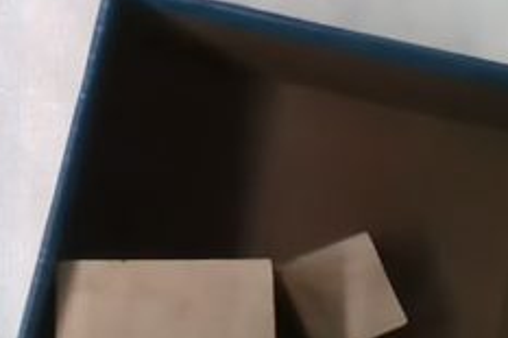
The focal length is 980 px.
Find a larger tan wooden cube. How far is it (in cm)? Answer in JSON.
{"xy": [158, 332], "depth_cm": 26.5}
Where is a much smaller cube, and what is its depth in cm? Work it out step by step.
Location: (345, 295)
Edge pixels: (297, 315), (387, 275)
Size in the image = √((387 − 297)² + (315 − 275)²) = 98 px
Real size ≈ 3.0 cm
Depth = focal length × real size ÷ size in the image = 980 × 3.0 ÷ 98 = 30.0 cm
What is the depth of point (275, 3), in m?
0.344
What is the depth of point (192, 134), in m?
0.334
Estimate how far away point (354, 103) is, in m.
0.337
